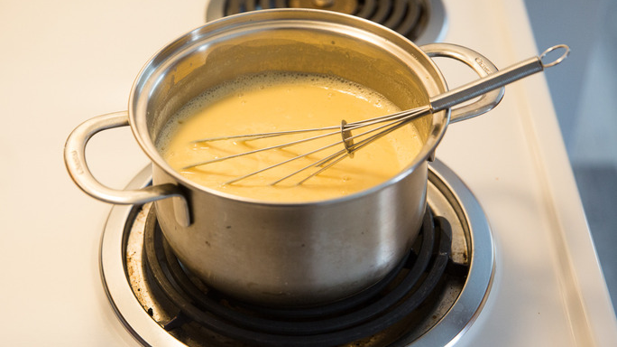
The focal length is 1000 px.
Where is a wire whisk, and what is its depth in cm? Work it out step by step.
Pixel: (378, 123)
Opposite edges: (183, 169), (567, 55)
Size in pixels = √((567 - 183)² + (169 - 55)²) = 401 px
True size ≈ 26.4 cm
Depth = focal length · true size / size in pixels = 1000 · 26.4 / 401 = 65.8 cm
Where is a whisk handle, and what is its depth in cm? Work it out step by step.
Pixel: (496, 80)
Opposite edges: (431, 107), (568, 50)
Size in pixels = √((568 - 431)² + (107 - 50)²) = 148 px
True size ≈ 9.3 cm
Depth = focal length · true size / size in pixels = 1000 · 9.3 / 148 = 62.8 cm
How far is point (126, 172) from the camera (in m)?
0.783
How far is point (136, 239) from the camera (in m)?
0.738
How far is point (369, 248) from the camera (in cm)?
63.8
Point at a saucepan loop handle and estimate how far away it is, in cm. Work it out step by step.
Pixel: (103, 190)
Opposite edges: (69, 135), (188, 225)
Size in pixels = √((188 - 69)² + (225 - 135)²) = 149 px
True size ≈ 9.2 cm
Depth = focal length · true size / size in pixels = 1000 · 9.2 / 149 = 61.7 cm
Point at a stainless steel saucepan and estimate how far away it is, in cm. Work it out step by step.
Pixel: (285, 229)
Opposite edges: (83, 190), (501, 96)
Size in pixels = √((501 - 83)² + (190 - 96)²) = 428 px
True size ≈ 27.9 cm
Depth = focal length · true size / size in pixels = 1000 · 27.9 / 428 = 65.2 cm
